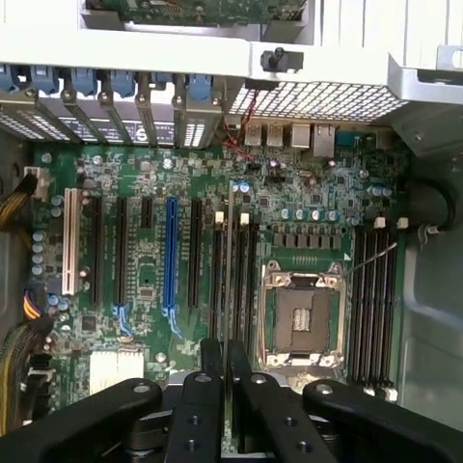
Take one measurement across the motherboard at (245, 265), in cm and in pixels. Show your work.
Actual size ~ 30.8 cm
Endpoints: (30, 277), (390, 258)
Apparent size = sqrt((390 - 30)**2 + (277 - 258)**2) = 361 px
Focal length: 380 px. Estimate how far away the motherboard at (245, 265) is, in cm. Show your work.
Distance from the camera = focal length * actual size / apparent size = 380 * 30.8 / 361 = 32.4 cm
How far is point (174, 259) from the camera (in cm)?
31.4
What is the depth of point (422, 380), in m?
0.305
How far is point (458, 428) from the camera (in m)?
0.267
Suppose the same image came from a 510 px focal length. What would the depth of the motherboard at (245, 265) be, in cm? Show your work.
Distance from the camera = focal length * actual size / apparent size = 510 * 30.8 / 361 = 43.5 cm
